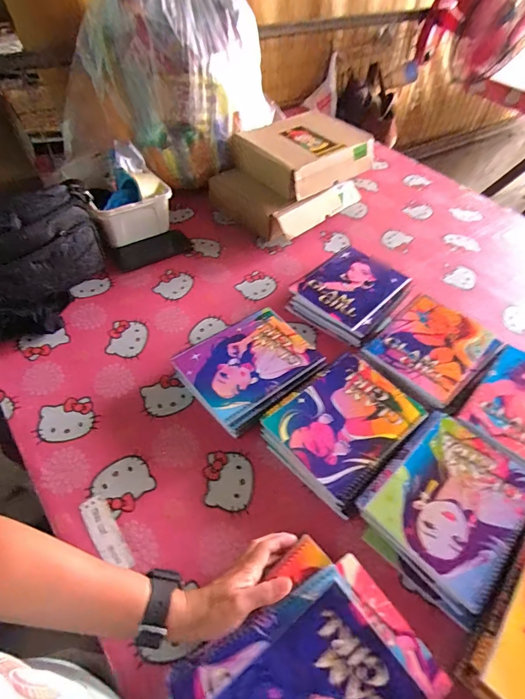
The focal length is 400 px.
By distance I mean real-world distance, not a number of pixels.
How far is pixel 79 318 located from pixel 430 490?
2.093 feet

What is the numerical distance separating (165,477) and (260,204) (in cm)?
63.7

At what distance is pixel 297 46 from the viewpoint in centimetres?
129.5

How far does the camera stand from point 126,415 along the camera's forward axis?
61.6 centimetres

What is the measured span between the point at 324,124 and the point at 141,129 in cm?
44.2

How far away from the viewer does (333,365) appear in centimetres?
65.3

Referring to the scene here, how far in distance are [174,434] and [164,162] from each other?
67.1 cm

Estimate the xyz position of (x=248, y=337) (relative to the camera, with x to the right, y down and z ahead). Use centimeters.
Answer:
(-2.3, -2.0, 66.7)

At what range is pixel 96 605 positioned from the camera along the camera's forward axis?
1.209 ft

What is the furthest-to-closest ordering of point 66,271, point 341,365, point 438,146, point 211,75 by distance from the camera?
point 438,146
point 211,75
point 66,271
point 341,365

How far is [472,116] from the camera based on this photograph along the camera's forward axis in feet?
6.920

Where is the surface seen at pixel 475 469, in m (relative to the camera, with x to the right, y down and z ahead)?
(0.287, 0.162, 0.539)

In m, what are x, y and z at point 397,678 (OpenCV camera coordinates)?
(0.128, 0.312, 0.378)

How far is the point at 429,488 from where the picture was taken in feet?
1.700

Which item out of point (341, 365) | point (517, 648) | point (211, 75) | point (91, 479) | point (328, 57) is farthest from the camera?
point (328, 57)

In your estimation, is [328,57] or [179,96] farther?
[328,57]

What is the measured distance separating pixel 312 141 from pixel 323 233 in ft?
0.706

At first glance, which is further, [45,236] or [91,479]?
[45,236]

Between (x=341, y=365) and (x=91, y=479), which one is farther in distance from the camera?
(x=341, y=365)

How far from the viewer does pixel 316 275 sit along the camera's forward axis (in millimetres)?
766

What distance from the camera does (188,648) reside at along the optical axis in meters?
0.432

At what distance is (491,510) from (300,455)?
0.809ft

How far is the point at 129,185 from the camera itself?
880 mm
